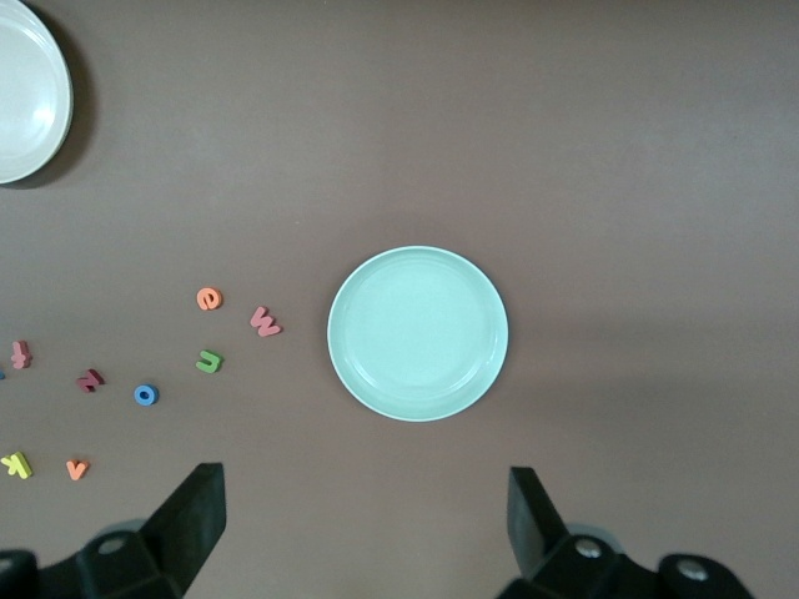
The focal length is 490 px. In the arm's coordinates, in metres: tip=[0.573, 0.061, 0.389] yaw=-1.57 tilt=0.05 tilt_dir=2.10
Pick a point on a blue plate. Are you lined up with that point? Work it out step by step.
Blue plate: pixel (417, 325)
Spot straight below the gripper: (405, 305)
Offset right in the image ≈ 0.014 m
Offset up in the image ≈ -0.023 m
Image right, in the arm's axes = (cos(yaw), sin(yaw)) = (cos(-1.57), sin(-1.57)) = (0.001, -1.000)
Image up, in the arm's axes = (-sin(yaw), cos(yaw)) = (1.000, 0.001)
Move = offset right × image right + offset up × image up = 0.014 × (0.001, -1.000) + (-0.023) × (1.000, 0.001) = (-0.023, -0.014) m
New position = tip + move = (0.573, 0.061) + (-0.023, -0.014) = (0.550, 0.047) m
Distance to move = √((-0.023)² + (-0.014)²) = 0.027 m
Lined up (within 0.02 m)? 0.027 ≥ 0.02, so no
